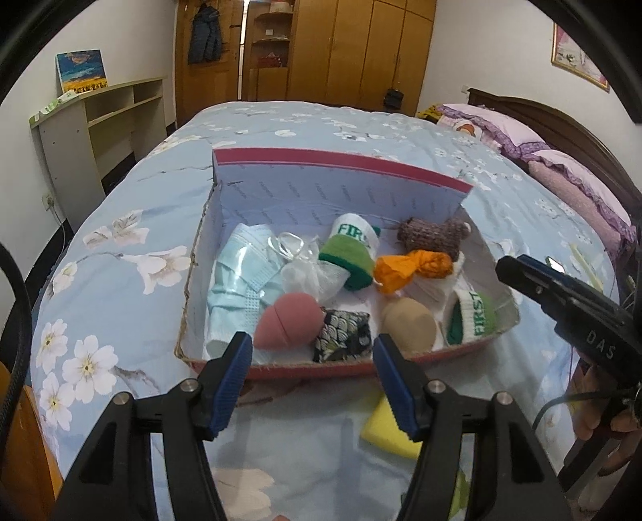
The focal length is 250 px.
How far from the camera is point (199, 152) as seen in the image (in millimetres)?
416

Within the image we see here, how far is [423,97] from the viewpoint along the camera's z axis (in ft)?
7.182

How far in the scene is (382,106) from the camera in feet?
7.667

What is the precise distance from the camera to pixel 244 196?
8.91 inches

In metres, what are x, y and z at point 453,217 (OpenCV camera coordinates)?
(0.179, -0.071, 0.266)

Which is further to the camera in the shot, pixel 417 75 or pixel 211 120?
pixel 417 75

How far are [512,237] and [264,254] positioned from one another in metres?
0.428

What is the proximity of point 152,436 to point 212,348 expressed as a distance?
0.087 meters

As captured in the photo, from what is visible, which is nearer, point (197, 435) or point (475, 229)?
point (197, 435)

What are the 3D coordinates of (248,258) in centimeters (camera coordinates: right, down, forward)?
(-4.9, -1.3, 19.2)

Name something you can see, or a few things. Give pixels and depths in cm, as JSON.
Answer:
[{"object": "brown knitted sock", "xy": [433, 236], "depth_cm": 20.5}, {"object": "blue face mask", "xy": [236, 284], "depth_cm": 17.8}, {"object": "dark patterned pouch", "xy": [343, 337], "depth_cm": 15.8}, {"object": "yellow sponge", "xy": [384, 432], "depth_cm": 12.7}, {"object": "shallow cardboard box", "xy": [340, 180], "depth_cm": 22.4}, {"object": "pink sponge egg", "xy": [286, 321], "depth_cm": 15.7}]

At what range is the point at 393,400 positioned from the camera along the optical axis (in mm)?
81

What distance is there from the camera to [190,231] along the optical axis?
24.1 cm

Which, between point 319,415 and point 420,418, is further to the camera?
point 319,415

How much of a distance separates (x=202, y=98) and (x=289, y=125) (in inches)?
109.16

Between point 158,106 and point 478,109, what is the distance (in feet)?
7.458

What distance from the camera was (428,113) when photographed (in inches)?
69.94

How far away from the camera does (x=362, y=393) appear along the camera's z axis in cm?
16.3
